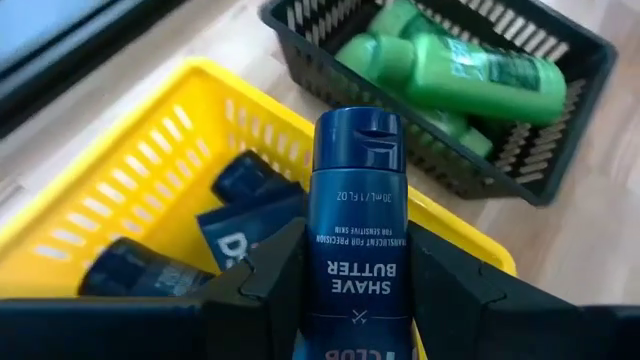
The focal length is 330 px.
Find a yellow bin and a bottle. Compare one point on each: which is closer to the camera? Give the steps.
Yellow bin: pixel (132, 191), depth ≈ 13.6 cm
Bottle: pixel (356, 323), depth ≈ 8.2 cm
Depths: 8.2 < 13.6
Closer: bottle
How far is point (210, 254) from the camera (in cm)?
15.9
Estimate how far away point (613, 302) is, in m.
0.181
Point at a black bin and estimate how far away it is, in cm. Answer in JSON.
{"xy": [516, 25], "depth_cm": 18.6}
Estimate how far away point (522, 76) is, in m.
0.159
